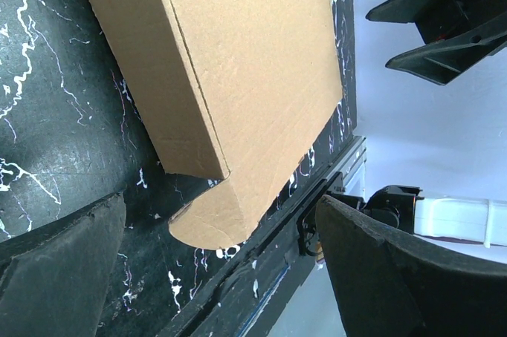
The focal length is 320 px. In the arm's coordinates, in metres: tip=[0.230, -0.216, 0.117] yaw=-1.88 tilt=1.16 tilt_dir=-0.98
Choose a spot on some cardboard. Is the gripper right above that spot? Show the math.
Cardboard: at (222, 44)
Going straight down, the gripper lands at: (92, 181)
Offset right in the picture ≈ 0.054 m
Offset up in the picture ≈ 0.090 m
Picture right, in the arm's axes = (cos(yaw), sin(yaw)) = (cos(-1.88), sin(-1.88)) = (-0.304, -0.953)
Picture up, in the arm's axes = (-sin(yaw), cos(yaw)) = (0.953, -0.304)
Move = offset right × picture right + offset up × picture up = 0.054 × (-0.304, -0.953) + 0.090 × (0.953, -0.304) = (0.069, -0.079) m
Goal = tip + move = (0.230, -0.216) + (0.069, -0.079) = (0.299, -0.295) m
Length of the move = √(0.069² + (-0.079)²) = 0.105 m
Lined up (within 0.02 m)? 0.105 ≥ 0.02, so no
